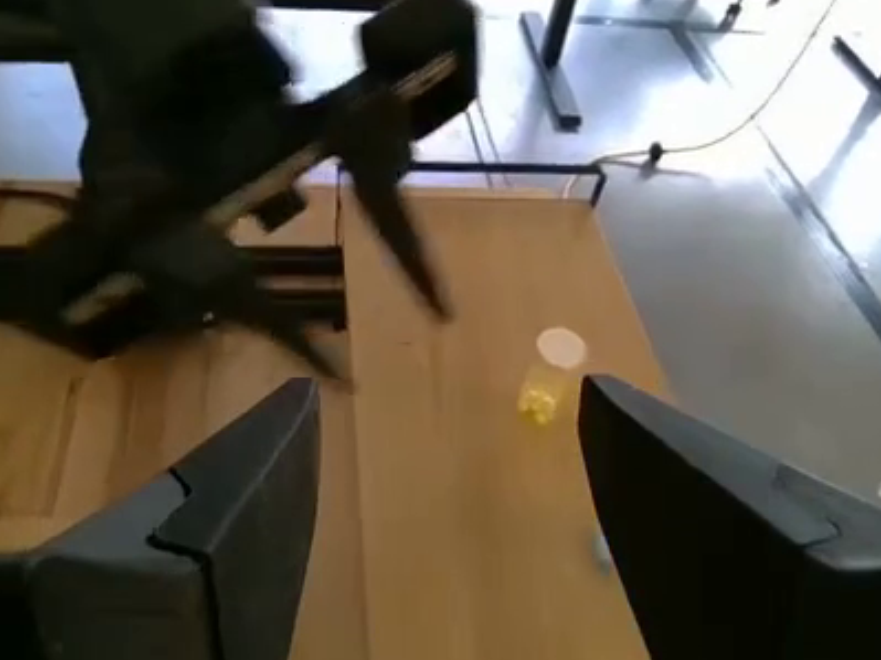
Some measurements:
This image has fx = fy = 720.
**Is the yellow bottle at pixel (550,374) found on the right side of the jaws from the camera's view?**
yes

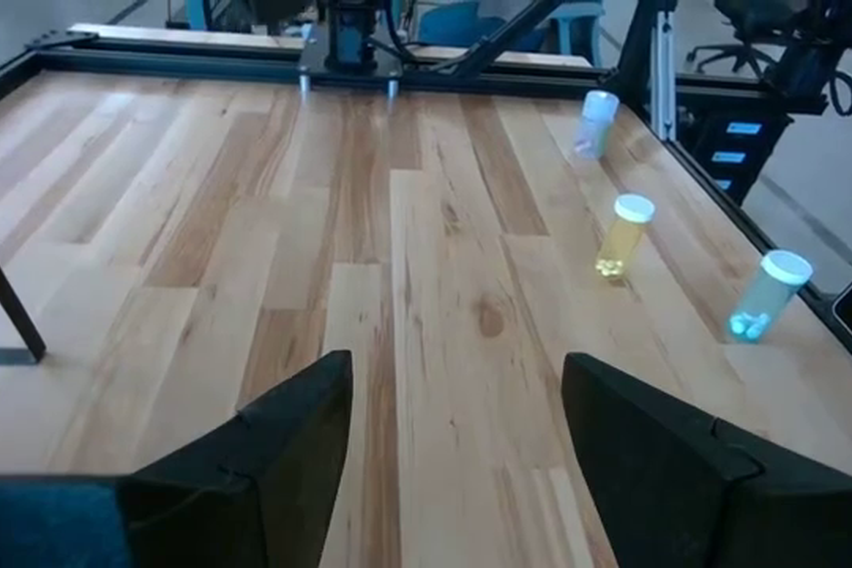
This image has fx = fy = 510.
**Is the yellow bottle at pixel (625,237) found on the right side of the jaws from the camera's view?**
yes

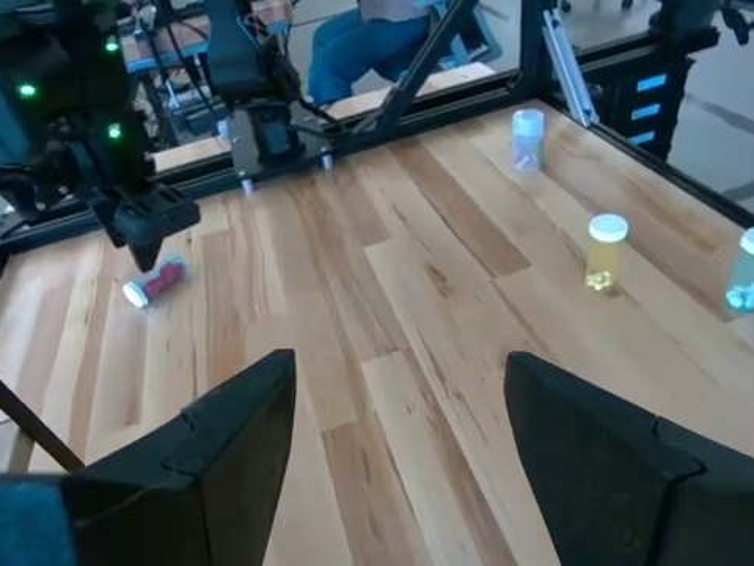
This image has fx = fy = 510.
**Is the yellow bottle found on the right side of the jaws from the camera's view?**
yes

